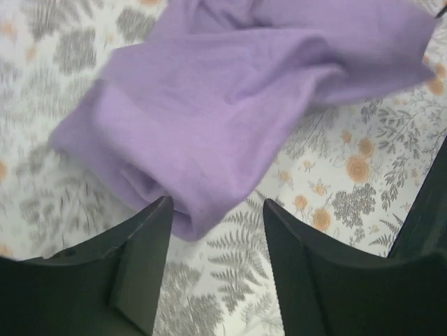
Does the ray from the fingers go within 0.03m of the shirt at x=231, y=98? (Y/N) N.
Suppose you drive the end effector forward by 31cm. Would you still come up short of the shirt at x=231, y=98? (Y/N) N.
